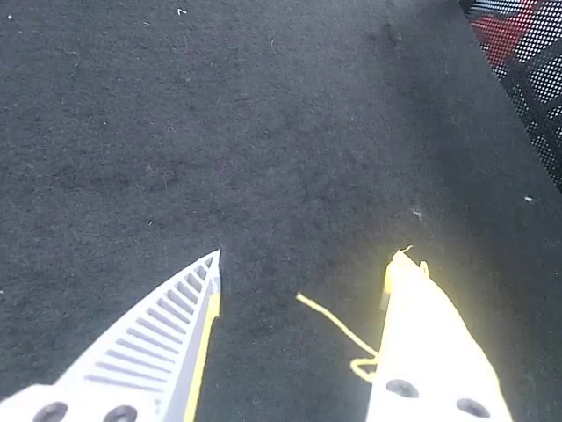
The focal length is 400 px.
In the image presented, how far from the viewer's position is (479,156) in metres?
0.348

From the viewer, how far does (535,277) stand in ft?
1.046

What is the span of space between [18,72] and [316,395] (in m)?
0.240

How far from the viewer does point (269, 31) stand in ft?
1.010

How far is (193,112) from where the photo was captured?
0.253m

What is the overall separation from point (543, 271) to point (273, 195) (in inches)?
9.39

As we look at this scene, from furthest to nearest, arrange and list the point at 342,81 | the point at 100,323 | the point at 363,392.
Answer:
the point at 342,81
the point at 363,392
the point at 100,323

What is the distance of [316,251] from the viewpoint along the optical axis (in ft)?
0.824

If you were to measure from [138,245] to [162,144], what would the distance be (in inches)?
2.48

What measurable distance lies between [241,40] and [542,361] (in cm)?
32.2

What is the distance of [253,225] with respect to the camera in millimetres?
241

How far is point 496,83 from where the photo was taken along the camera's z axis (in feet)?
1.327

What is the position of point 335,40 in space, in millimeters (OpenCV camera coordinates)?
(53, -137, 334)

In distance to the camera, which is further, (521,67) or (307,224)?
(521,67)

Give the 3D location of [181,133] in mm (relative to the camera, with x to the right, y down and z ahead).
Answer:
(-55, -44, 244)

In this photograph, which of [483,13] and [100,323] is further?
[483,13]

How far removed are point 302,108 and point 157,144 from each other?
11.1 cm

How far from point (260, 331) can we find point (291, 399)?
0.039 meters

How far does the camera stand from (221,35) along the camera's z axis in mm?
287

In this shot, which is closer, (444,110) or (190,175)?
(190,175)

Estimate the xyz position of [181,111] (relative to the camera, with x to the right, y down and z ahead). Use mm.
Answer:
(-56, -59, 250)

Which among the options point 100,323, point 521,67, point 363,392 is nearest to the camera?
point 100,323

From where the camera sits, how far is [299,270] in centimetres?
24.2
